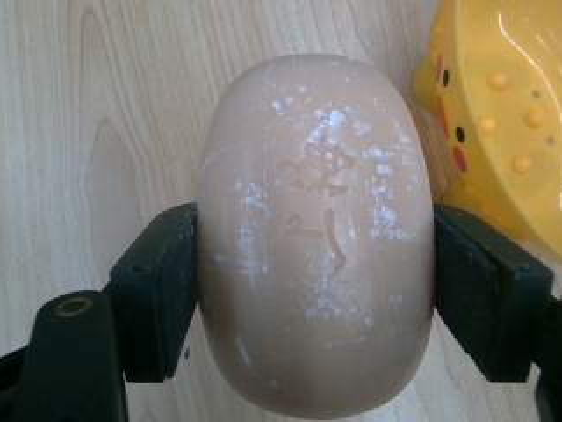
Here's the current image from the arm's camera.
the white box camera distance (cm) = no white box in view
yellow dish position in the image = x=550, y=123
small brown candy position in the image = not visible
